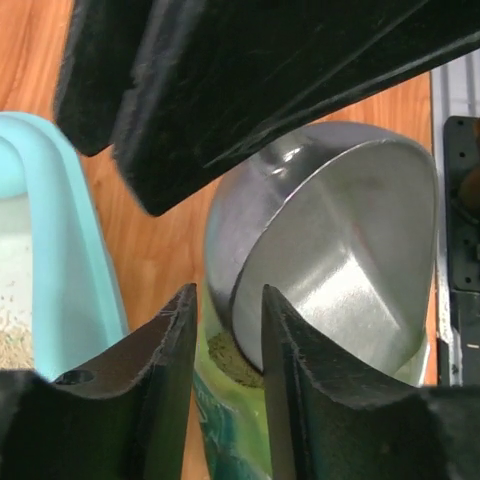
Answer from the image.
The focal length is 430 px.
Question: The metal scoop at 330,260, left of the hand or right of it?
Answer: right

Question: how far do the fingers have to go forward to get to the metal scoop at 330,260
Answer: 2.2 cm

